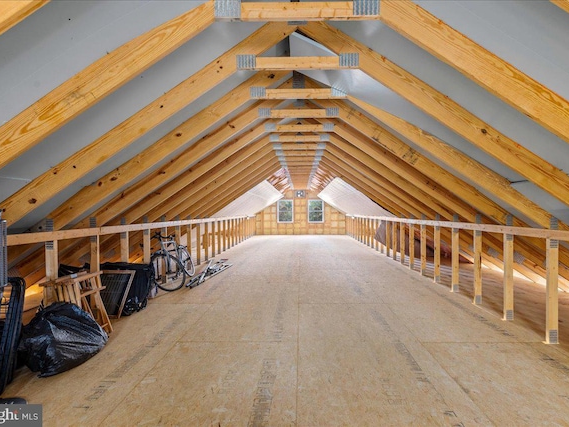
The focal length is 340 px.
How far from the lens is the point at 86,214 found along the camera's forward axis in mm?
3865

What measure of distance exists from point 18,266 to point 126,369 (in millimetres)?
2766

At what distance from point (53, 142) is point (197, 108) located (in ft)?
4.68

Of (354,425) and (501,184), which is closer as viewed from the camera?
(354,425)

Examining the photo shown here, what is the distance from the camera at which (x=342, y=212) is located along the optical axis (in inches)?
651

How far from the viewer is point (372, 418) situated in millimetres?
1811

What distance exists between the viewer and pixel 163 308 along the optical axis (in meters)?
4.02

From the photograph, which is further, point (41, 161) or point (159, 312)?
point (159, 312)

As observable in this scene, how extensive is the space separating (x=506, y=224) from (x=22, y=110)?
438 centimetres

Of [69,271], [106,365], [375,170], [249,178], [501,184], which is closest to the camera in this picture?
[106,365]

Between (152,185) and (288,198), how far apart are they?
13049 millimetres

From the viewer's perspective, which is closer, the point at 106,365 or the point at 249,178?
the point at 106,365

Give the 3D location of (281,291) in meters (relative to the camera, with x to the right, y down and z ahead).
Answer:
(-0.04, 1.09, 4.69)

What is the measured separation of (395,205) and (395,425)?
611 centimetres

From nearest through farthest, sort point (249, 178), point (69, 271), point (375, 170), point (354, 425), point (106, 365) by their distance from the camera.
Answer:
point (354, 425), point (106, 365), point (69, 271), point (375, 170), point (249, 178)

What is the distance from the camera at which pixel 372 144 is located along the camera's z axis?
509cm

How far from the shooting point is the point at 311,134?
640 centimetres

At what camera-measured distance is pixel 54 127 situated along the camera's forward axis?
215cm

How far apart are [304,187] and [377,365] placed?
11781 mm

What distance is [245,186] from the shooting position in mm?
9085

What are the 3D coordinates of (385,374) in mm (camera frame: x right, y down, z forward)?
(695, 1104, 2289)

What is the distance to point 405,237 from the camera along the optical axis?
10397 millimetres

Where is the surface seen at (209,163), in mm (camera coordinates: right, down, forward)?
(-1129, -756, 5117)
